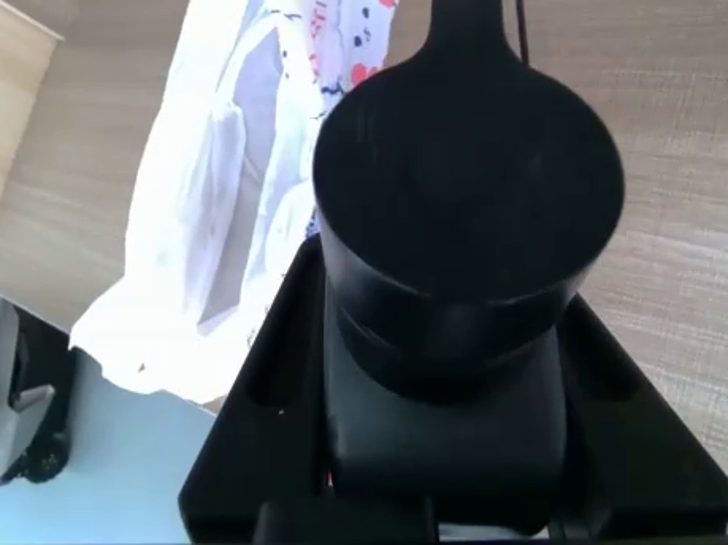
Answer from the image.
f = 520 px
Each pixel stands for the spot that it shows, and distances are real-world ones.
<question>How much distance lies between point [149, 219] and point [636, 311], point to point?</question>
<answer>373 mm</answer>
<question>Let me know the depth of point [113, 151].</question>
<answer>570 mm</answer>
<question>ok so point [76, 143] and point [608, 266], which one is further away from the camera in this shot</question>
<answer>point [76, 143]</answer>
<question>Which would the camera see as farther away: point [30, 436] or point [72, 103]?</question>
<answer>point [30, 436]</answer>
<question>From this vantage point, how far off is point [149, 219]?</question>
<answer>437 mm</answer>
